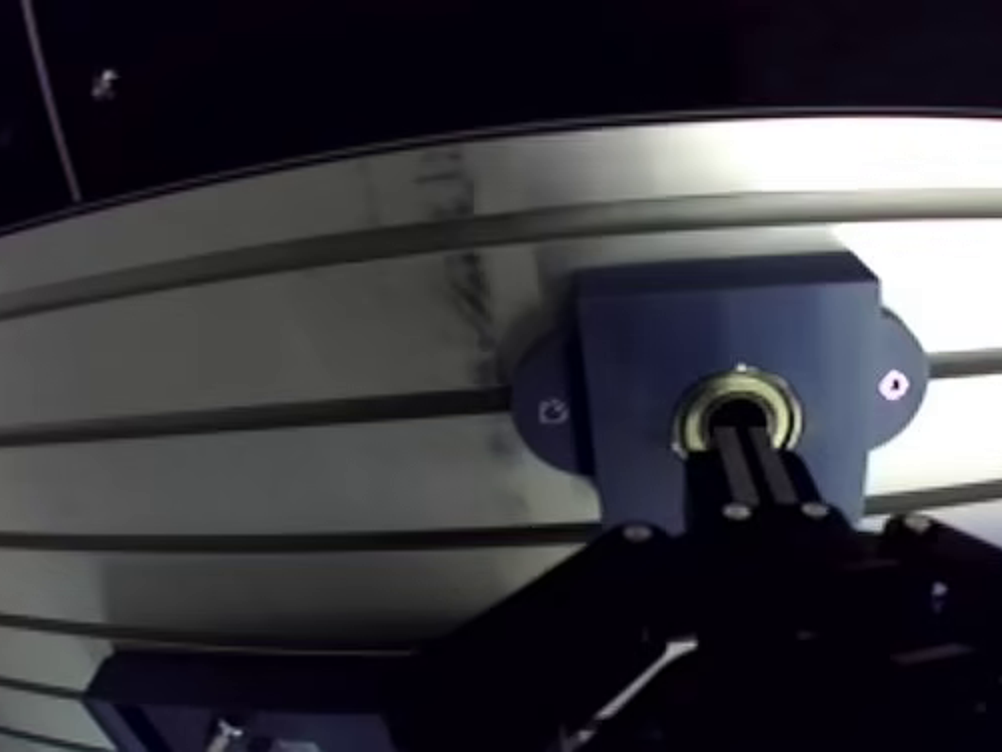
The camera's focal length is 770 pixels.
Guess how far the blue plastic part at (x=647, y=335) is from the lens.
0.185 meters

